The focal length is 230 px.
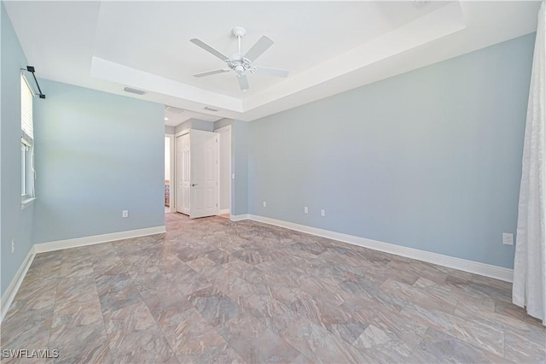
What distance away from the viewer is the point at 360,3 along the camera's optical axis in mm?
2303

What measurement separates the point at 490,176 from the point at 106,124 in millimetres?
5610

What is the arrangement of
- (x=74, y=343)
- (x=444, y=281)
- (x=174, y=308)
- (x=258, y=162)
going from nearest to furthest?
1. (x=74, y=343)
2. (x=174, y=308)
3. (x=444, y=281)
4. (x=258, y=162)

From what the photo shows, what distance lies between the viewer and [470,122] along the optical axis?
8.87 feet

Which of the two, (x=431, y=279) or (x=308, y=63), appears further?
(x=308, y=63)

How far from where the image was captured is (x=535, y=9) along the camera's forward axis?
2059 millimetres

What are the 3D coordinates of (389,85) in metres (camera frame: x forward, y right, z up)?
(3.39, 1.74, 1.43)

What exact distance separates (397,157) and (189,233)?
12.9ft

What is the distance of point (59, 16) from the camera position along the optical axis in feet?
6.97

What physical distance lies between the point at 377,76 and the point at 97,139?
4613mm

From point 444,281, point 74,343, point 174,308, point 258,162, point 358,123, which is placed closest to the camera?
point 74,343

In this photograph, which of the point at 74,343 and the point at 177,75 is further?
the point at 177,75

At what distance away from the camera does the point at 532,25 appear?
2.25 m

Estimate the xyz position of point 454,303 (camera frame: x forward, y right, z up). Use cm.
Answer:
(206, 164, -110)

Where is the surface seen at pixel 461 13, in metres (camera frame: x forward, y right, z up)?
(2.14, 1.78, 1.59)

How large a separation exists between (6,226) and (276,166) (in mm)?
4174

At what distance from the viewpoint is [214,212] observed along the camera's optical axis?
259 inches

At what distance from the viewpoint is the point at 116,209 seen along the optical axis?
13.3ft

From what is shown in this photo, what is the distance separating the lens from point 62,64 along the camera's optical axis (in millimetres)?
2990

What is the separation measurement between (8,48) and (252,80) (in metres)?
2.98

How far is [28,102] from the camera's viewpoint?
303cm

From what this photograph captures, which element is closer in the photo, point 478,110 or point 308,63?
point 478,110

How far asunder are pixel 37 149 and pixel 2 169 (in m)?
1.86
